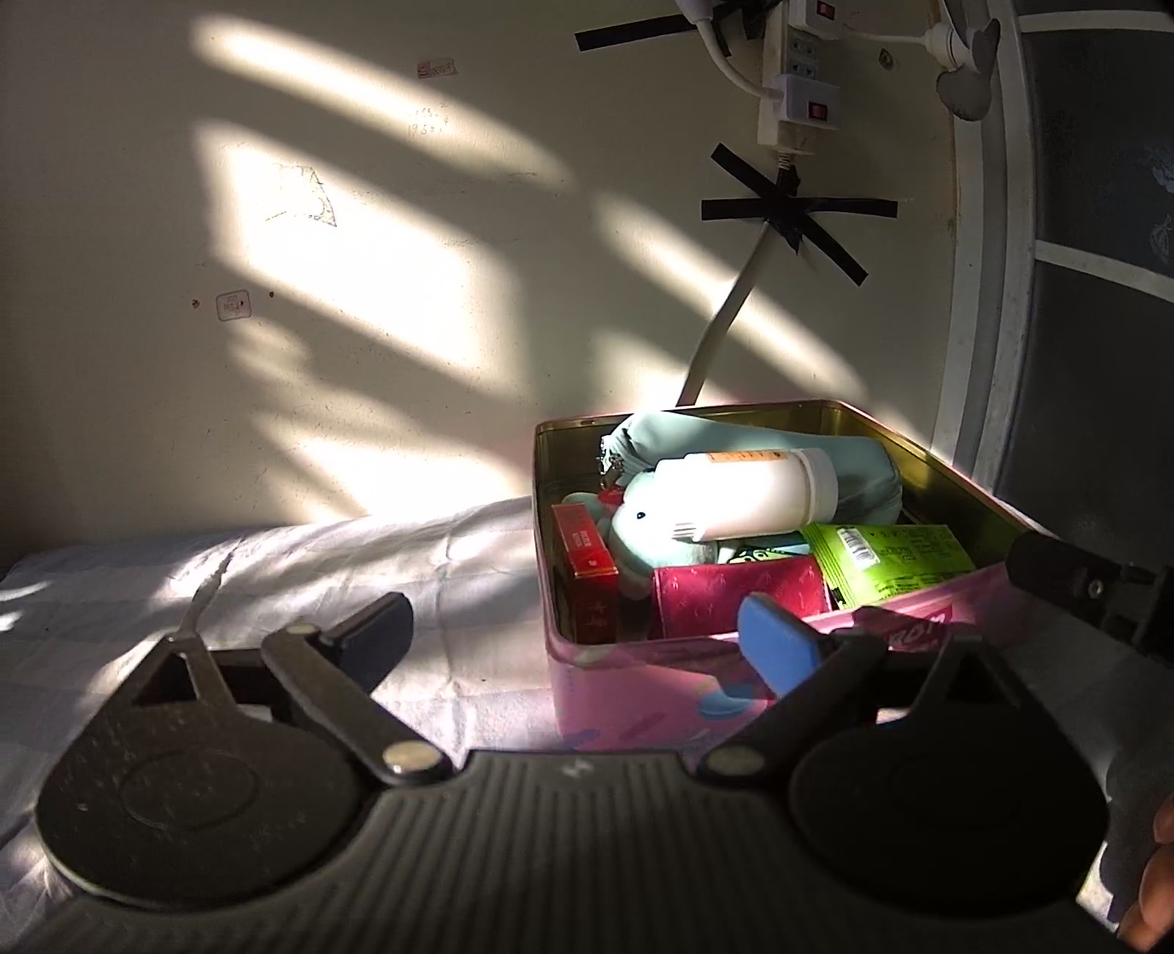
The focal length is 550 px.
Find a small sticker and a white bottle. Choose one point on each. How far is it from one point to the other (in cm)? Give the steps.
Small sticker: pixel (234, 306), depth ≈ 39.3 cm
White bottle: pixel (727, 494), depth ≈ 29.8 cm
Offset in the image plane ≈ 40.9 cm
Depth offset = 39.3 − 29.8 = 9.5 cm
Distance = √(offset in the image plane² + depth offset²) = √(40.9² + 9.5²) = 42.0 cm
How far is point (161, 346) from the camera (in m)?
0.389
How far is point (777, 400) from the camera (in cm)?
52.6
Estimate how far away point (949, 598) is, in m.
0.226
